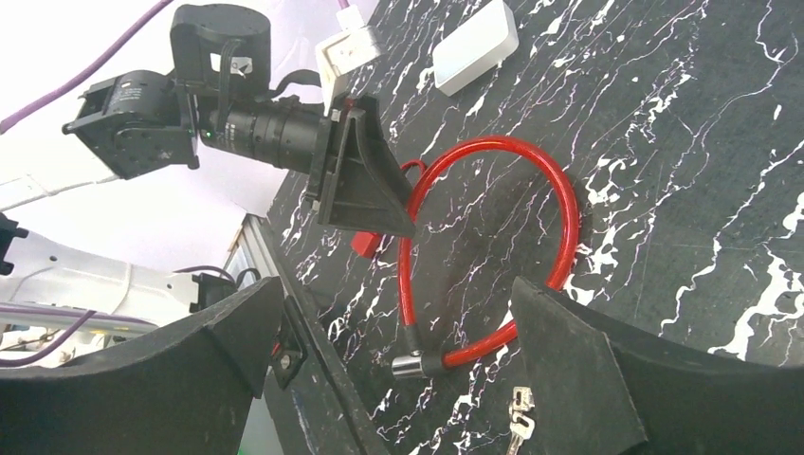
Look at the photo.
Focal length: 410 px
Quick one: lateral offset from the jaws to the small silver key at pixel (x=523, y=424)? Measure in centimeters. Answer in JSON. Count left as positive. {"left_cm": -9.6}
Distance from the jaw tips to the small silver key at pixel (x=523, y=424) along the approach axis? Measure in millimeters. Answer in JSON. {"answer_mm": 7}
